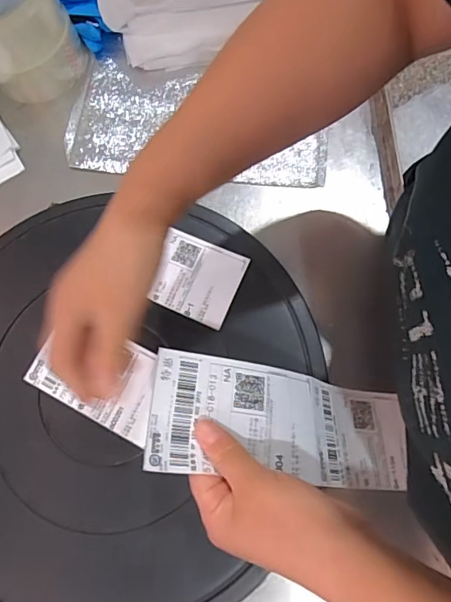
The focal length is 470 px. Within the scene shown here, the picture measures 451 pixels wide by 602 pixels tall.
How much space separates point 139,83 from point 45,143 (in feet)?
0.436

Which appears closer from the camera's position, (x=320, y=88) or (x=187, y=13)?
(x=320, y=88)

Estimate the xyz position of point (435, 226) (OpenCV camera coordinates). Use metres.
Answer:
(0.102, -0.037, 0.231)

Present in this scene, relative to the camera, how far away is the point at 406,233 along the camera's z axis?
258 mm

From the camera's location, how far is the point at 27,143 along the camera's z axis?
0.520m

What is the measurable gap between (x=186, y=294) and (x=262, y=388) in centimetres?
14.2

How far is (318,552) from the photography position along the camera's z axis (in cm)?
27.2

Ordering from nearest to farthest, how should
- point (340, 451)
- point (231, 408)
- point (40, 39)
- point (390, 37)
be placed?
point (390, 37), point (231, 408), point (340, 451), point (40, 39)

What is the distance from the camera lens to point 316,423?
14.76 inches

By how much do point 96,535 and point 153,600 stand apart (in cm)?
6.7

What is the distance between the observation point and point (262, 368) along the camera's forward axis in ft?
1.158

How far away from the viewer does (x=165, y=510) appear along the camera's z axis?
0.419 metres

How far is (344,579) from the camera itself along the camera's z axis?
0.270m

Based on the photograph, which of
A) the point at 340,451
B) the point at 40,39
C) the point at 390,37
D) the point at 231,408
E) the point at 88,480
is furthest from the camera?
the point at 40,39

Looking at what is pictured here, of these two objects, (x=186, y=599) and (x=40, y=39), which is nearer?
(x=186, y=599)

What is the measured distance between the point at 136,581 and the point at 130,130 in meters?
0.436

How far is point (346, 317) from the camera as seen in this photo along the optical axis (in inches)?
18.85

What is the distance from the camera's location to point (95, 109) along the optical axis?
0.520 m

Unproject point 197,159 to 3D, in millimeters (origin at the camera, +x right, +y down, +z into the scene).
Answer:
(-16, -84, 268)

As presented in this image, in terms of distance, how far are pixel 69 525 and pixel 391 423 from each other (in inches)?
11.38

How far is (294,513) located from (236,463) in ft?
0.145

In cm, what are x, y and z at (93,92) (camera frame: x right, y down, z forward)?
(-15.8, -24.9, 52.5)

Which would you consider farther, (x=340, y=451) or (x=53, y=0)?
(x=53, y=0)
